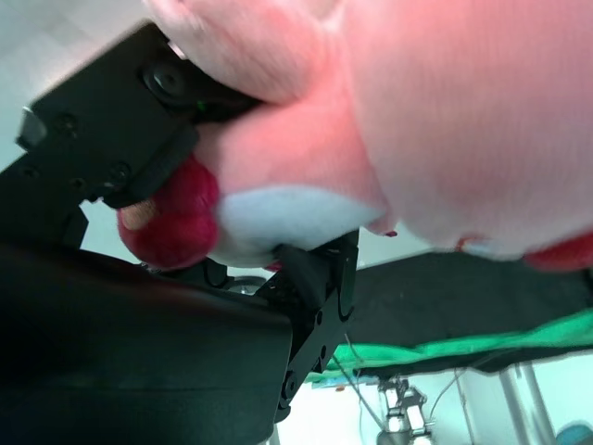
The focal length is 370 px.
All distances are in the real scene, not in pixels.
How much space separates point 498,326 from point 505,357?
10.6 cm

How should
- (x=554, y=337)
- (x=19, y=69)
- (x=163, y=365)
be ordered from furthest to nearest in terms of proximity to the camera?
(x=554, y=337)
(x=19, y=69)
(x=163, y=365)

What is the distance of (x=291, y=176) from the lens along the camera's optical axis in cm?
7.9

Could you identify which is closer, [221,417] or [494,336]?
[221,417]

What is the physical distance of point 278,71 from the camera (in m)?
0.071

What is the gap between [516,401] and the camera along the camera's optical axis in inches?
43.76

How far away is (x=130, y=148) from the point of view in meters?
0.067

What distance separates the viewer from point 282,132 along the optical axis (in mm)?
78

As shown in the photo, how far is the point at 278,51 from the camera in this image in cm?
6.9

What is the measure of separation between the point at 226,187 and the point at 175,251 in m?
0.018

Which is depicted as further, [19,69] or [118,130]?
[19,69]

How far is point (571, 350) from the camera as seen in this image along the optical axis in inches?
28.21

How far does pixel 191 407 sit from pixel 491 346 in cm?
76.7

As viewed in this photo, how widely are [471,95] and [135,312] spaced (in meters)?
0.068

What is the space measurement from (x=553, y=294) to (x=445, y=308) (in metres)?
0.189

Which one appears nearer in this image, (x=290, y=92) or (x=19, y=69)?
(x=290, y=92)

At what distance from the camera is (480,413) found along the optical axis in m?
1.164

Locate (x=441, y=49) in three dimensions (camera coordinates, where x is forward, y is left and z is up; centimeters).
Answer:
(6.2, -2.4, 3.0)

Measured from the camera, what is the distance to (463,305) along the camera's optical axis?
0.722 metres

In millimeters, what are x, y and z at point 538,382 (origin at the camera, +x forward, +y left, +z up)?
(1103, -732, -481)

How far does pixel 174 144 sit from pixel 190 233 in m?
0.020

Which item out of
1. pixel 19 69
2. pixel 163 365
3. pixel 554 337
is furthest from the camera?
pixel 554 337

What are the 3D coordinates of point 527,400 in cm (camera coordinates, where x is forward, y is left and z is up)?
(109.9, -69.6, -53.3)
